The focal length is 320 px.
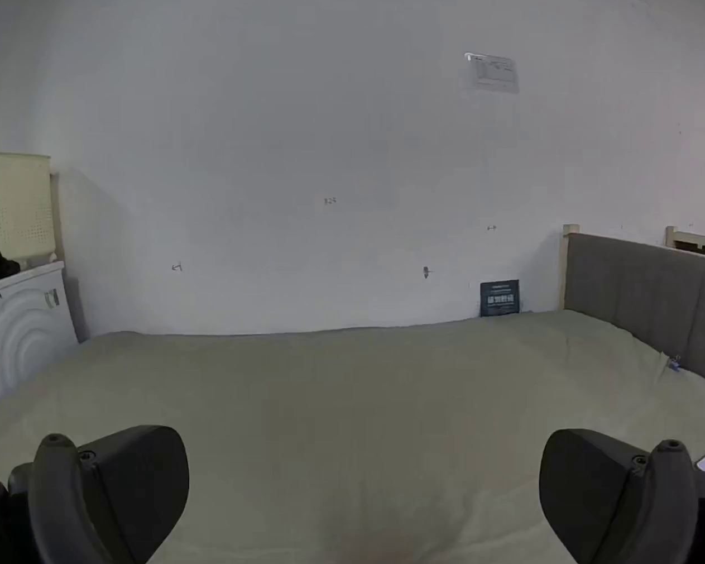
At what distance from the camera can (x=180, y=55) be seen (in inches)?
38.32

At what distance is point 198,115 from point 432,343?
1201 mm

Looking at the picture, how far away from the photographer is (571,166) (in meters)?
1.073

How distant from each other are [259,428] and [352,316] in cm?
65.8

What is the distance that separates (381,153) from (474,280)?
60.1 centimetres

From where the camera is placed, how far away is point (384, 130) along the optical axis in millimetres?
1060

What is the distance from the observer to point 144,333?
4.017 ft

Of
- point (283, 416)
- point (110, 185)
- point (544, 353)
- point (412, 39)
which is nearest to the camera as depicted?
point (283, 416)

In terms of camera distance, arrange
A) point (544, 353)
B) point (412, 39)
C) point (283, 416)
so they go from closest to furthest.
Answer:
point (283, 416)
point (544, 353)
point (412, 39)

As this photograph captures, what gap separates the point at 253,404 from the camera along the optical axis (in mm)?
683

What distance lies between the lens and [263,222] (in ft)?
3.701

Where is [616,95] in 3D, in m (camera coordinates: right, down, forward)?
(1.261, -0.897, 0.986)

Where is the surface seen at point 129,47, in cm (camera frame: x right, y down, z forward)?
(-103.9, -105.3, 94.6)

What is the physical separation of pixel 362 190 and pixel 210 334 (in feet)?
2.734

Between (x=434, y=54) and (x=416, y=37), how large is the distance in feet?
0.325

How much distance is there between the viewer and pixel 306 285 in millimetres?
1175

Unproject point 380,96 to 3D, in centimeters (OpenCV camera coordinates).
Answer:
(9.6, -68.0, 103.1)

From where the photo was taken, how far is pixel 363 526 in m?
0.362

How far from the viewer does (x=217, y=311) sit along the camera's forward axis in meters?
1.198

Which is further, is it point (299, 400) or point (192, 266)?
point (192, 266)

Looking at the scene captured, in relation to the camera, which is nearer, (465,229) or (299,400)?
(299,400)

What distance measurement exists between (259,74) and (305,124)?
0.289m

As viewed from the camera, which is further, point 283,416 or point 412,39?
point 412,39
